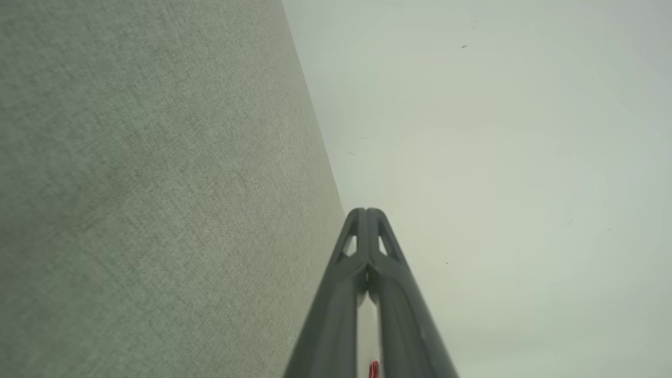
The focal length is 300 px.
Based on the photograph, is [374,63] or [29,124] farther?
[374,63]

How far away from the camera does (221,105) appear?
0.683ft

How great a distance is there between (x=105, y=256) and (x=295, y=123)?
24.2 centimetres

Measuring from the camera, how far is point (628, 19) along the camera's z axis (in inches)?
15.56

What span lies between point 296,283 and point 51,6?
0.792 ft

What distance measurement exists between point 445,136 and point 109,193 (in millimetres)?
515

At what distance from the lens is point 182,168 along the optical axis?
168 mm

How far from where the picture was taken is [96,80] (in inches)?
5.14

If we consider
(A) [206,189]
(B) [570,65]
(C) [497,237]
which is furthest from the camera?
(C) [497,237]

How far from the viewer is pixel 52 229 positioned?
110mm

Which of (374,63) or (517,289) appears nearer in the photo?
(374,63)

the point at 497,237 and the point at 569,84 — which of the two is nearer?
the point at 569,84

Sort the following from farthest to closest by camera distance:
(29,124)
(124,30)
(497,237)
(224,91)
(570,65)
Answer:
(497,237)
(570,65)
(224,91)
(124,30)
(29,124)

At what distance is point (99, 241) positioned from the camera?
125 mm

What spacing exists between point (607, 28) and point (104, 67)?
0.604 metres

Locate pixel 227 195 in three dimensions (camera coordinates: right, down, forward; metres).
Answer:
(-0.072, 0.005, 0.201)

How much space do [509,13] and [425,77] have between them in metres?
0.153

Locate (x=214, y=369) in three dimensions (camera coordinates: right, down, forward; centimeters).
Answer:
(-7.3, 10.9, 17.3)

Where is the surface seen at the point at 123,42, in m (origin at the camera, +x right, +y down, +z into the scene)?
(-0.100, -0.069, 0.144)

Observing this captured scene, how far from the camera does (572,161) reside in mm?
508

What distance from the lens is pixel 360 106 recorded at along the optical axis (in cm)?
54.6

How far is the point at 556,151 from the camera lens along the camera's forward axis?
50.6cm

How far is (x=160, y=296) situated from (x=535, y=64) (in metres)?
0.573
